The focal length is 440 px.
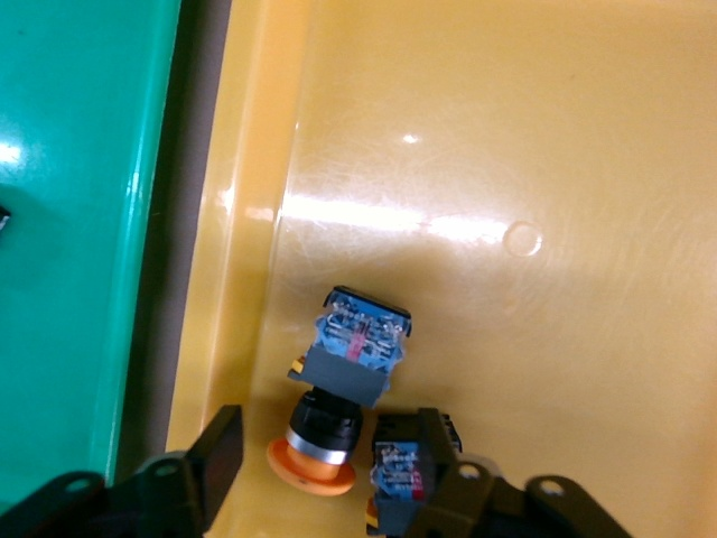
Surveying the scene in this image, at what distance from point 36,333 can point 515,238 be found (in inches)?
8.98

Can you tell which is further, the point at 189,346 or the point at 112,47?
the point at 112,47

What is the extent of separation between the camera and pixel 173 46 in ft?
0.567

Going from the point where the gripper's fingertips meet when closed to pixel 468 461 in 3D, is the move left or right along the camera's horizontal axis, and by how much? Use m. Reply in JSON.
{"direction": "right", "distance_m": 0.039}

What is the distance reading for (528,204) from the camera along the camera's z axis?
0.613 feet

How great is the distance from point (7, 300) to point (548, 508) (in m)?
0.242

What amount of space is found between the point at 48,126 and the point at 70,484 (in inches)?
6.73

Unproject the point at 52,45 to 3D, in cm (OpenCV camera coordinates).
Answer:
(-14.2, -10.4, 19.8)

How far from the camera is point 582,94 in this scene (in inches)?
7.18

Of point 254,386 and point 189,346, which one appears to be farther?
point 254,386

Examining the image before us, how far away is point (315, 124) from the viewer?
7.46 inches

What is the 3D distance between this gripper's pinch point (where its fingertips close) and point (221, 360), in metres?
0.055

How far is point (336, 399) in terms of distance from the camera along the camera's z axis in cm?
17.1

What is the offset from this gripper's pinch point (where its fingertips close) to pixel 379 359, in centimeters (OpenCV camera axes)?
(1.8, -2.6, 0.3)

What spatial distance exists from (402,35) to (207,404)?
0.176 meters

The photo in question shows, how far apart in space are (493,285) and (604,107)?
0.290 feet

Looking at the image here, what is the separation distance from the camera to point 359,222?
192 millimetres

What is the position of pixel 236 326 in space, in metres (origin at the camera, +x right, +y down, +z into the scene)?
(-0.053, 0.024, 0.184)

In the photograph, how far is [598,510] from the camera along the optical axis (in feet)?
0.316

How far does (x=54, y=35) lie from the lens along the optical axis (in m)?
0.198

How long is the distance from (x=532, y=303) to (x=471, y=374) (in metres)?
0.042

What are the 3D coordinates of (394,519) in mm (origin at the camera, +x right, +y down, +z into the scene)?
(13, 99, 171)

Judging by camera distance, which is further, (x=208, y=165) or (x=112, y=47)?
(x=112, y=47)

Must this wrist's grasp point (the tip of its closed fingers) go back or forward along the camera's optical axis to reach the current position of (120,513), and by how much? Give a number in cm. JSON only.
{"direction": "back", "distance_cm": 6.0}

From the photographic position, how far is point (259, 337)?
0.646ft
